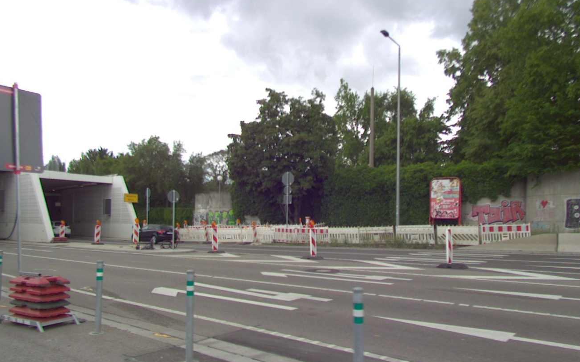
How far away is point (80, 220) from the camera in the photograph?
167 feet

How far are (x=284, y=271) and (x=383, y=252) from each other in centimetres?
1044

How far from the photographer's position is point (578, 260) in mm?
15860

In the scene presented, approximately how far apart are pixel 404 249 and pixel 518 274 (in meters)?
11.3

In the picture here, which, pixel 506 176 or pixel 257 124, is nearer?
pixel 506 176

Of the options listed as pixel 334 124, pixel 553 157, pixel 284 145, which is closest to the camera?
pixel 553 157

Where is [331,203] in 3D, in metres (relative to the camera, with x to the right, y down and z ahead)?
(3.21, 1.70, 34.48)

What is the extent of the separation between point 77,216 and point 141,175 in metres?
9.52

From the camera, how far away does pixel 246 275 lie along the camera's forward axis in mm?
12017

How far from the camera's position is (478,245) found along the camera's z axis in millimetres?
21277

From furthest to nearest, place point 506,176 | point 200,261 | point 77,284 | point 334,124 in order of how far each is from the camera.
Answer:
point 334,124 → point 506,176 → point 200,261 → point 77,284

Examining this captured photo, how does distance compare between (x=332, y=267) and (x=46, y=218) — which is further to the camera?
(x=46, y=218)

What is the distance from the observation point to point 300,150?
33248 mm

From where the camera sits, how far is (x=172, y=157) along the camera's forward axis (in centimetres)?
5835

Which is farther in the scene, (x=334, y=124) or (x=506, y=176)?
(x=334, y=124)

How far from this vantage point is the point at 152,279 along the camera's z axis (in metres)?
11.7

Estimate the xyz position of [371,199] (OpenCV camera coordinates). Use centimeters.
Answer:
(598, 138, 3274)

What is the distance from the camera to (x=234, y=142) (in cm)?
3553

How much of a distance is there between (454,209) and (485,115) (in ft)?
26.3

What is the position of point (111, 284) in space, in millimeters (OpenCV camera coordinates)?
(-4370, 2456, 10794)

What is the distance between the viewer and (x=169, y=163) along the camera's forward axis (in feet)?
178

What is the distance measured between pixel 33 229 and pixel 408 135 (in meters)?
32.6

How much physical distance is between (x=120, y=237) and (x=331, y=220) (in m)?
22.3
